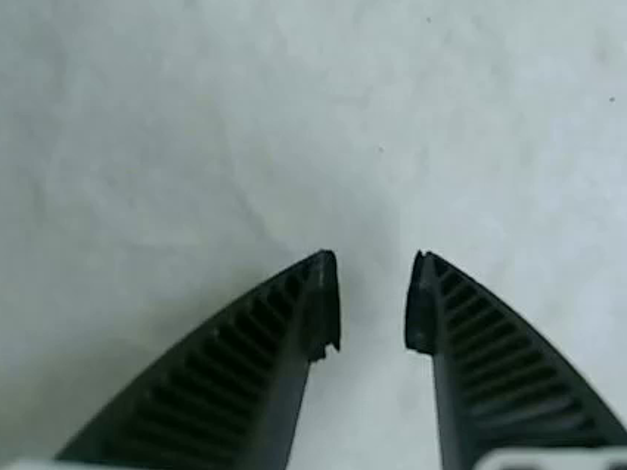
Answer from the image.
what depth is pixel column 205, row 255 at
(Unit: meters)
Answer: About 0.135 m.
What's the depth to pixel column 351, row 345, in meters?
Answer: About 0.138 m.
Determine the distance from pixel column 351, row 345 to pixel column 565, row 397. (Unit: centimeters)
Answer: About 5.4 cm.
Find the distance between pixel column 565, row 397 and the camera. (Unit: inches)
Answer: About 3.6 in.
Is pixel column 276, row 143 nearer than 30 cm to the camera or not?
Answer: Yes.
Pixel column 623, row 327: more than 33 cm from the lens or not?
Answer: No.
